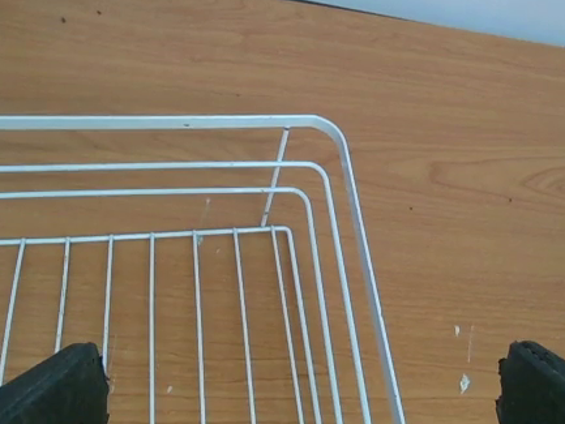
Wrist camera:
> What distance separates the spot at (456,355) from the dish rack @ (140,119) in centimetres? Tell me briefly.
I get 27.8 centimeters.
